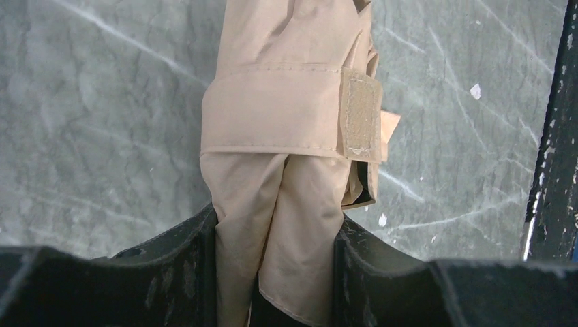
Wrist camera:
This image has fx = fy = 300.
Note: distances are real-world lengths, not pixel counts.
- Euclidean the spot at (482, 65)–the spot at (552, 83): 2.8 inches.
- lens-to-spot at (464, 214) distance: 8.0 inches.
- the spot at (450, 116) / the spot at (369, 129) distance: 4.7 inches.
- depth at the spot at (343, 56): 3.4 inches.
